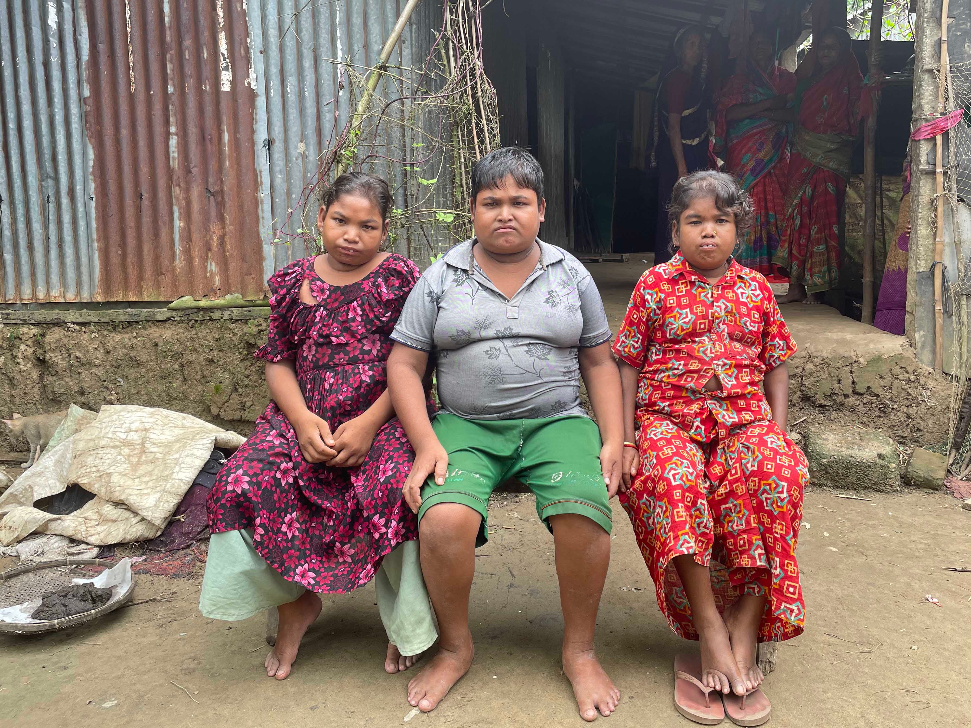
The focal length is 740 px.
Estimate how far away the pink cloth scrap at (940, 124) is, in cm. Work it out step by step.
Edges: (910, 137), (962, 116)
Real size ≈ 28.6 cm
Size in the image = √((962 − 910)² + (137 − 116)²) = 56 px
Distance = focal length × real size ÷ size in the image = 740 × 28.6 ÷ 56 = 377.9 cm
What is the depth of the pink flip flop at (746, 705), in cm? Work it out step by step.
Edges: (723, 707), (771, 707)
Real size ≈ 12.1 cm
Size in the image = 771 − 723 = 48 px
Distance = focal length × real size ÷ size in the image = 740 × 12.1 ÷ 48 = 186.5 cm
